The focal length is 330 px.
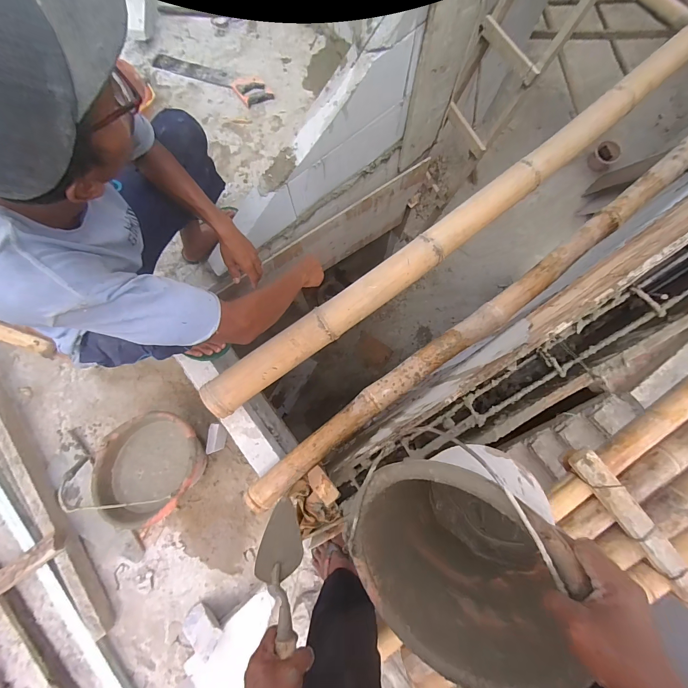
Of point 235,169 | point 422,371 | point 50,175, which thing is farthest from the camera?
point 235,169

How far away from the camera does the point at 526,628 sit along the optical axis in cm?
42.6

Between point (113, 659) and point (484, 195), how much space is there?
164.7 cm

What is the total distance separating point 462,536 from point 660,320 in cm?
47.7

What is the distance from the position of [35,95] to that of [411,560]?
2.319 ft

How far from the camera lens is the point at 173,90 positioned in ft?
4.147

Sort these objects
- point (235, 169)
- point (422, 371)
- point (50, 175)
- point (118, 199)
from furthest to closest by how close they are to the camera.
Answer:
point (235, 169) > point (422, 371) > point (118, 199) > point (50, 175)

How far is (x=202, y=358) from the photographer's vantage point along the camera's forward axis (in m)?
0.954

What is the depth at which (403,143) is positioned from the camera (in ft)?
3.953

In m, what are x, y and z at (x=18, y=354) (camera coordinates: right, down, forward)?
(-1.110, 0.037, 1.139)

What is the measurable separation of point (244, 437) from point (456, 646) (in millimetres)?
661

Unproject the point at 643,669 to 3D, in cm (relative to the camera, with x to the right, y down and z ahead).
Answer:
(23.8, 25.9, 26.5)

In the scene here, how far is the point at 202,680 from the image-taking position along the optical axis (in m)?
0.893

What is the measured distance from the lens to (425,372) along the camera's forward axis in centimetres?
87.7

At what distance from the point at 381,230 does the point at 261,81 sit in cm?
74.5

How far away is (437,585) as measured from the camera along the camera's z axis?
0.507m

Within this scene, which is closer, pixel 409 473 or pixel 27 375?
pixel 409 473

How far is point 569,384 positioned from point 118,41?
28.93 inches

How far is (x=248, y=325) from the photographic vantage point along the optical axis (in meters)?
0.622

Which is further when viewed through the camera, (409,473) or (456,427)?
(456,427)

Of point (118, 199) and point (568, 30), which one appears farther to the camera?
point (568, 30)

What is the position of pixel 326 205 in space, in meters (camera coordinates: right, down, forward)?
(-0.063, -0.507, 1.219)

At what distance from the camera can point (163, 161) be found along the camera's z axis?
710 mm
